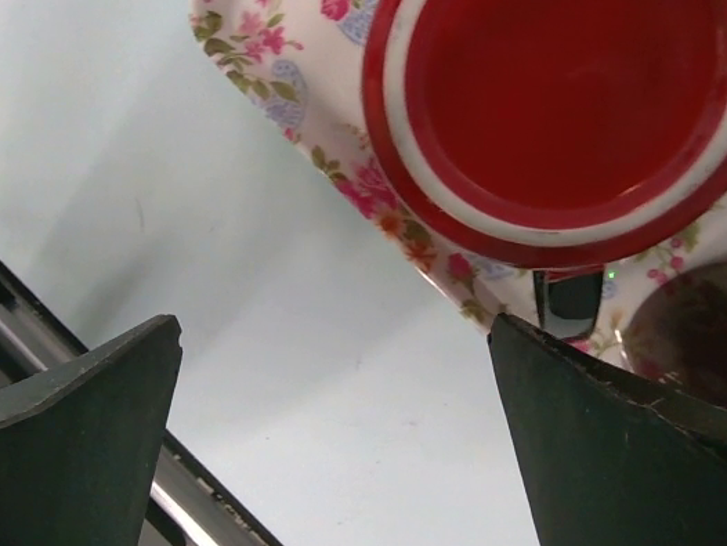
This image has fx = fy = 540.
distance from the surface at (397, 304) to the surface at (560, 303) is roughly 9.2 centimetres
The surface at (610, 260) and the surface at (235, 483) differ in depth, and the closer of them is the surface at (610, 260).
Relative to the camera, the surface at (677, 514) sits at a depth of 7.1 centimetres.
